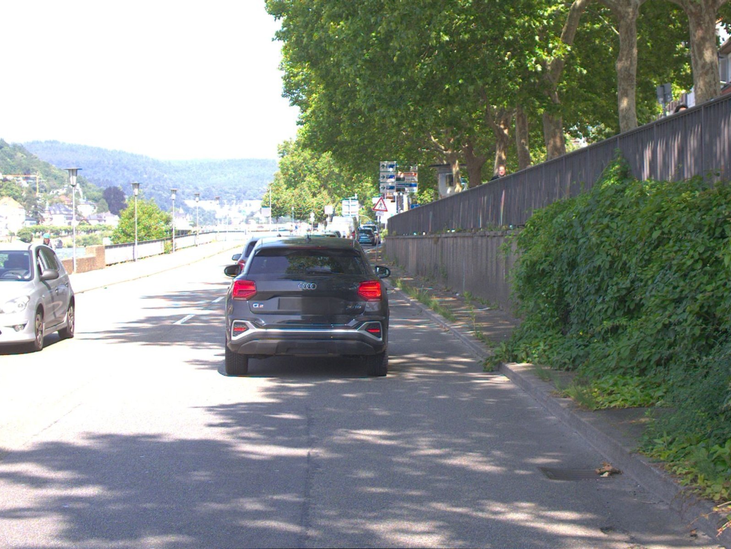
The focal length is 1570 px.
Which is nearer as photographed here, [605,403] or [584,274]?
[605,403]

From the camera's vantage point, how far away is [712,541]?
8186 mm

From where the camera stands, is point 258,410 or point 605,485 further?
point 258,410

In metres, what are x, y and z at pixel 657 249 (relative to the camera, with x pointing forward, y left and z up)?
(13.27, -2.47, 0.21)

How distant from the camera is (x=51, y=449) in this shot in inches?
439

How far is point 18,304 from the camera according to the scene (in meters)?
21.0

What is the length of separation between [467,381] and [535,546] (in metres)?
8.82

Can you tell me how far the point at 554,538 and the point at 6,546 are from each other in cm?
284

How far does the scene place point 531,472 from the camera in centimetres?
1056

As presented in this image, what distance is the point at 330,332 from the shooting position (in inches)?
635

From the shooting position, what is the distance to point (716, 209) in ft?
39.4

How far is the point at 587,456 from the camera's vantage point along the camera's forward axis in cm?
1127

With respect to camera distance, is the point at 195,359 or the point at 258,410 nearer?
the point at 258,410

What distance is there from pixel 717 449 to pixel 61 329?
1358cm

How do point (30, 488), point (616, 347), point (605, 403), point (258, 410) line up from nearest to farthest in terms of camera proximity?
point (30, 488), point (605, 403), point (258, 410), point (616, 347)

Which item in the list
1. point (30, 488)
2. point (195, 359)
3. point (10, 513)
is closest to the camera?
point (10, 513)

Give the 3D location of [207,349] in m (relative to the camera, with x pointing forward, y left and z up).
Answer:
(21.16, 2.14, -1.00)

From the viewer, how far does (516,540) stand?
26.9 feet

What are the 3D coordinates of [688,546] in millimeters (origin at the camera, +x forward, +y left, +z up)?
(8055, -1655, -1384)

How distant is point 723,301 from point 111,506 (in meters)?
4.63

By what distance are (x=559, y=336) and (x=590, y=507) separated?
28.8ft

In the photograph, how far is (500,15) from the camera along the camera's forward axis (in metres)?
38.2

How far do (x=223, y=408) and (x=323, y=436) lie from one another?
2.02m
